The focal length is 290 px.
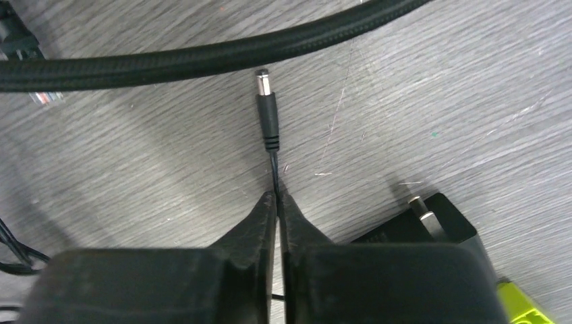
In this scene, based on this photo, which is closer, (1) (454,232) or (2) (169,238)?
(1) (454,232)

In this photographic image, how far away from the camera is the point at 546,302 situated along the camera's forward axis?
207 millimetres

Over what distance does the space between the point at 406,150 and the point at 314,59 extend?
6.4 centimetres

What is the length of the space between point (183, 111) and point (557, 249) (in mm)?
237

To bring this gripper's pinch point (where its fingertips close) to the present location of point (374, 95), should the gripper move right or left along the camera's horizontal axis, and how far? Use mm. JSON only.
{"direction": "right", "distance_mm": 43}

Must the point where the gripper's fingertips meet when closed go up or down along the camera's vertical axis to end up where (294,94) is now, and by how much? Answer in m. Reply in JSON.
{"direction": "up", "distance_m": 0.049}

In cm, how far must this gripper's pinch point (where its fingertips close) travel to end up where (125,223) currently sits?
8.1

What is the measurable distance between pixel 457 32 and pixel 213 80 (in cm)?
10.2

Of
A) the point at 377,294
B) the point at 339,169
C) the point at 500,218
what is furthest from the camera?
the point at 500,218

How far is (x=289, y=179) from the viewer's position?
0.480ft

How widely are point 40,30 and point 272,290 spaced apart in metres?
0.132

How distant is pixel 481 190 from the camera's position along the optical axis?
0.157 metres

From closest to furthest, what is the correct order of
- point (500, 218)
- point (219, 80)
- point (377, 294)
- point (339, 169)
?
1. point (377, 294)
2. point (219, 80)
3. point (339, 169)
4. point (500, 218)

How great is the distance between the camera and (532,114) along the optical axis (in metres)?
0.137

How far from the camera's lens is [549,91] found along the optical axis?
5.21 inches

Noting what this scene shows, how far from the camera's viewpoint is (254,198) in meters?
0.151

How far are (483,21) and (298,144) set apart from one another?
0.090m

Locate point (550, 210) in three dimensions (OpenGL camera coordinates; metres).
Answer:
(0.154, -0.026, -0.166)

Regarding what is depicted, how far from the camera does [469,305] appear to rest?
31 millimetres

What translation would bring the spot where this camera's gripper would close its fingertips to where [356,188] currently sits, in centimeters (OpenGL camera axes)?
(4.1, 0.6, -0.2)

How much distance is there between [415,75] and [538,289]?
0.617 ft

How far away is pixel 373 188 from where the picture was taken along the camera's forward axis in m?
0.152

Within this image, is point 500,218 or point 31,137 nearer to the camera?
point 31,137

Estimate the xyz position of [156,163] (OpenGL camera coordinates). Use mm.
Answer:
(-60, 1, -138)

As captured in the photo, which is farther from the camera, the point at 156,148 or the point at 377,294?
the point at 156,148

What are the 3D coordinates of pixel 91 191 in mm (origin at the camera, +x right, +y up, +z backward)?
(-94, -13, -143)

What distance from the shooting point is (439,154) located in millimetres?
145
